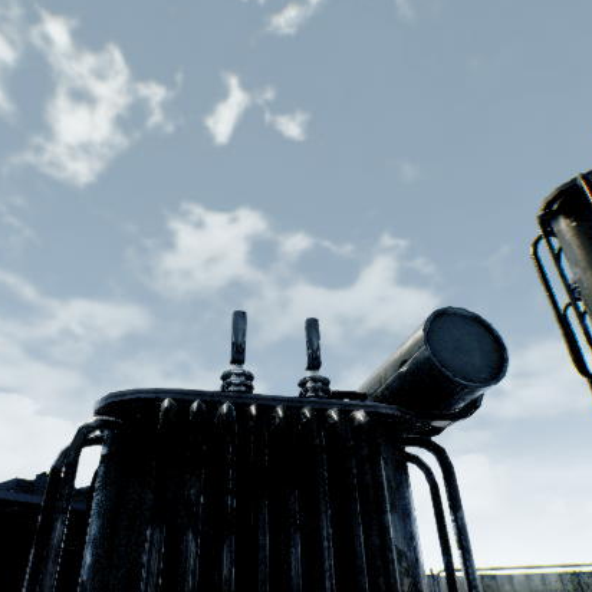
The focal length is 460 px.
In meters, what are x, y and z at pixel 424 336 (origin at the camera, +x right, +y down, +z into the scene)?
(1.10, 0.39, 4.12)

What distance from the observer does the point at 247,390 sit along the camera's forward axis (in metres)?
3.98

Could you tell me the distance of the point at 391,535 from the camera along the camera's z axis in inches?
112

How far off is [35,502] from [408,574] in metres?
22.9

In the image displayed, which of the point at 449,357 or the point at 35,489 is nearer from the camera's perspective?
the point at 449,357

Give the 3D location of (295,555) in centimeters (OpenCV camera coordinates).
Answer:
(-1, 154, 260)

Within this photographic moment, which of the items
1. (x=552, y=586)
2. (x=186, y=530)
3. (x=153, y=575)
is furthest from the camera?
(x=552, y=586)

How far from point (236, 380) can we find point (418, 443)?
1643 millimetres

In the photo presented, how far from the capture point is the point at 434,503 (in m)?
4.16

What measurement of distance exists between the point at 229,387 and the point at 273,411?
2.92 feet

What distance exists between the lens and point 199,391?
346 centimetres

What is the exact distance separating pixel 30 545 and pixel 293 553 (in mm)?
23171

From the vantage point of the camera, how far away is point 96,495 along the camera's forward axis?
10.7 ft

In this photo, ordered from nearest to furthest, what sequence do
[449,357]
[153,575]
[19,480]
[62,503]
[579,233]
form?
[153,575] < [62,503] < [449,357] < [579,233] < [19,480]

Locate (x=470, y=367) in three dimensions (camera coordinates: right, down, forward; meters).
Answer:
(1.49, 0.65, 4.11)

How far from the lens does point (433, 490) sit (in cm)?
422

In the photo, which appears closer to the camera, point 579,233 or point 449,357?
point 449,357

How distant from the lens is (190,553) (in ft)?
8.03

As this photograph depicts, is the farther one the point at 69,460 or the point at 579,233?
the point at 579,233

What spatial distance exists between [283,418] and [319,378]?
1.17m

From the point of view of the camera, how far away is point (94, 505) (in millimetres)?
3233

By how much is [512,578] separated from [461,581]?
166 inches

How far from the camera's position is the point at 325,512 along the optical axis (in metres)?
2.79
